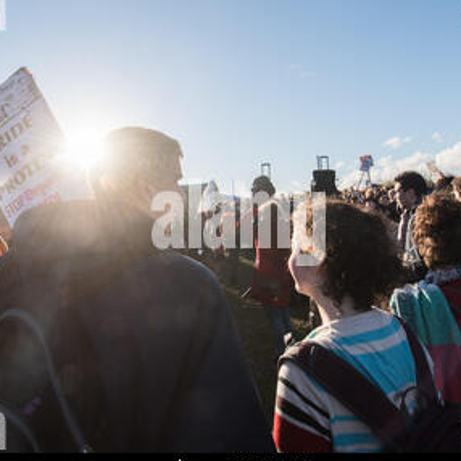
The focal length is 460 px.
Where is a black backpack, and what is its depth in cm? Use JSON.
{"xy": [381, 410], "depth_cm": 100.8}
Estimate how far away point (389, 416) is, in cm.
100.2
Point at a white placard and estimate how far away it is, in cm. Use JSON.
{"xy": [21, 149], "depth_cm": 149.8}
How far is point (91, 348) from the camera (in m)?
0.834
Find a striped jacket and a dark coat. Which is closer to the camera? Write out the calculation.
Striped jacket: at (326, 411), depth ≈ 104.1 cm
Dark coat: at (131, 342), depth ≈ 85.5 cm
Compare the depths: 85.5 < 104.1
Closer: dark coat
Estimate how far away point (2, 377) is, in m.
0.763
